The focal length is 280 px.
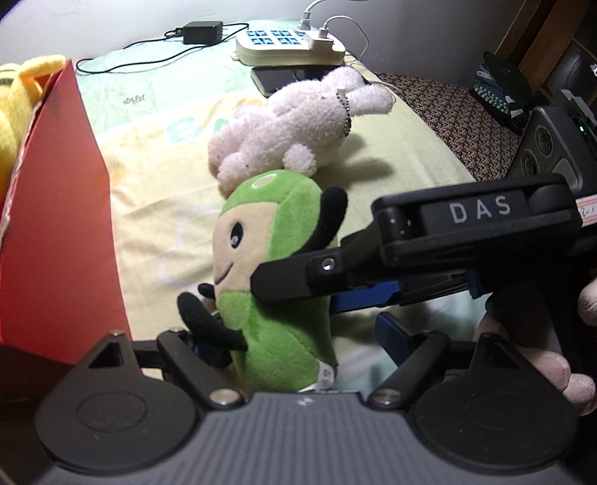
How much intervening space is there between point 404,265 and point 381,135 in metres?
0.27

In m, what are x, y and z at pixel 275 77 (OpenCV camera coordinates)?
(-0.041, -0.220, 0.310)

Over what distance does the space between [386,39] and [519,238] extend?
31.89 inches

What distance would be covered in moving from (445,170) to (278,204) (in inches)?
10.07

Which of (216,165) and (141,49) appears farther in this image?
(141,49)

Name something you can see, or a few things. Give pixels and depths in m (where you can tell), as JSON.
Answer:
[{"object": "pale bedsheet", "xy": [168, 230], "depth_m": 0.196}, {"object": "green plush toy", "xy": [280, 341], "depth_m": 0.118}, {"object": "power strip", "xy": [288, 48], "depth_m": 0.321}, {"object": "phone", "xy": [275, 78], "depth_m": 0.309}, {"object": "red box", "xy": [56, 224]}, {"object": "white rabbit plush", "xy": [298, 138], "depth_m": 0.203}]

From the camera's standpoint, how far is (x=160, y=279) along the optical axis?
178 mm

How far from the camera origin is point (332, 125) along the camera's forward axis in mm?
202

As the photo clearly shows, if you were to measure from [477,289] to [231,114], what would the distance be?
0.926 feet

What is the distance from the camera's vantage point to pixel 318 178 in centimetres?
24.8

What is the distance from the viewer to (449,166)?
0.31 metres

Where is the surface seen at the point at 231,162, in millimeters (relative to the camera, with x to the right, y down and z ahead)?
(-60, -67, 204)

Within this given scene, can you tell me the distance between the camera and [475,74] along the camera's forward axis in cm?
82.0

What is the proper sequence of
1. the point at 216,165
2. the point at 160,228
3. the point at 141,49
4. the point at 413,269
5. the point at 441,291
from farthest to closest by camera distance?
the point at 141,49 → the point at 216,165 → the point at 160,228 → the point at 441,291 → the point at 413,269

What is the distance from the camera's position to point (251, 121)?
20.0 cm

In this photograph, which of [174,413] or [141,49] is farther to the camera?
[141,49]

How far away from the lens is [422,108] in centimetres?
61.4

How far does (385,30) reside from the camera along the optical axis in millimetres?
573
